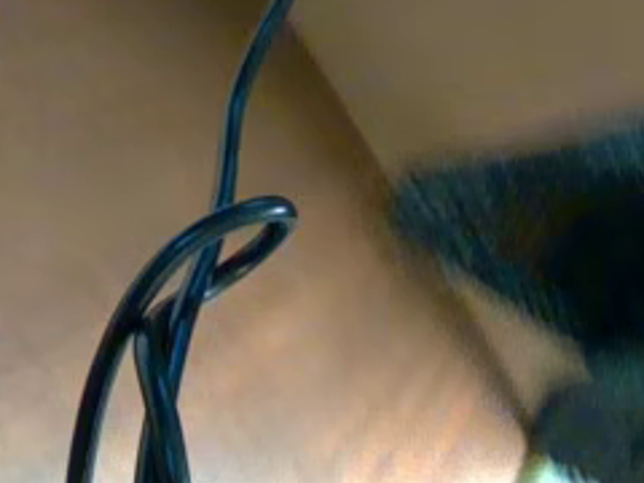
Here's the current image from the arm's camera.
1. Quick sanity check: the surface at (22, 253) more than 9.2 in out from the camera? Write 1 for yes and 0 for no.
1
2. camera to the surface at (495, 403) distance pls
99.9 cm.
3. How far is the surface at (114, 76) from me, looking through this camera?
73.3 cm.
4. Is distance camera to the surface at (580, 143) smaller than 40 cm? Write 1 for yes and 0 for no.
1
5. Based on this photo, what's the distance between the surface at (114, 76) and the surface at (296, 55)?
31.0 cm.
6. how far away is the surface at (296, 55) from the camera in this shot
99.9 cm.
